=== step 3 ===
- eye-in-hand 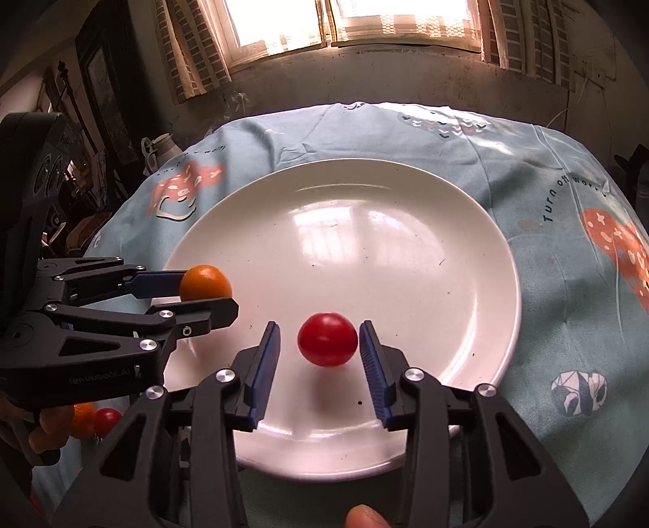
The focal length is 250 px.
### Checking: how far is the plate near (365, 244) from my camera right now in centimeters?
19.1 cm

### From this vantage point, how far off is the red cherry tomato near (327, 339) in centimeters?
11.3 cm

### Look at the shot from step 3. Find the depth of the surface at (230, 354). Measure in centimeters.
14.9 cm

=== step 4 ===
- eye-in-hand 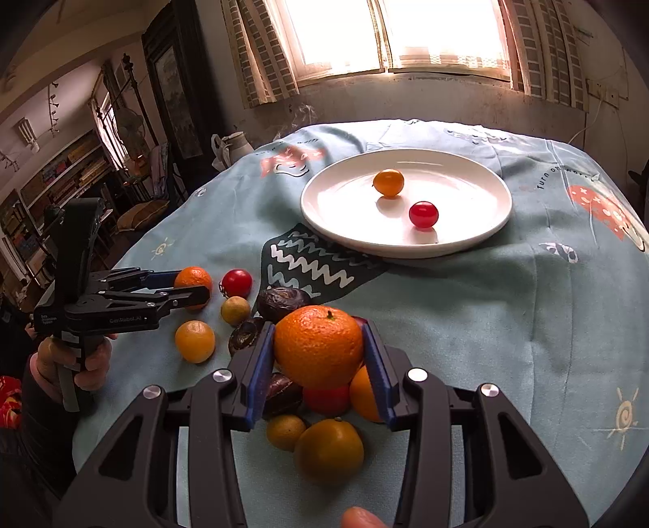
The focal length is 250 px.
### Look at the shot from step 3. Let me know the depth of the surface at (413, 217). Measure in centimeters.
19.5 cm

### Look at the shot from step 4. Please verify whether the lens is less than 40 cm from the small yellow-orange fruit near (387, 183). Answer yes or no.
yes

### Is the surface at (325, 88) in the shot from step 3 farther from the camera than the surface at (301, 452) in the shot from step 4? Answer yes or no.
yes

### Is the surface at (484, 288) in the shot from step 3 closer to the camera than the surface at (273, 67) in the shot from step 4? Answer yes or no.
yes

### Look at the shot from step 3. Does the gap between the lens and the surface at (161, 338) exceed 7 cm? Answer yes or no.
yes

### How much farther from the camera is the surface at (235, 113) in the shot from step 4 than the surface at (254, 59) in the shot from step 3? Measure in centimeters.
59.7 cm

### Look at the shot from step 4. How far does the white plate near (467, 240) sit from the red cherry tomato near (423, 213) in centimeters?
6.6 cm

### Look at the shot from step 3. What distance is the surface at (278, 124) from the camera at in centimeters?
40.4 cm

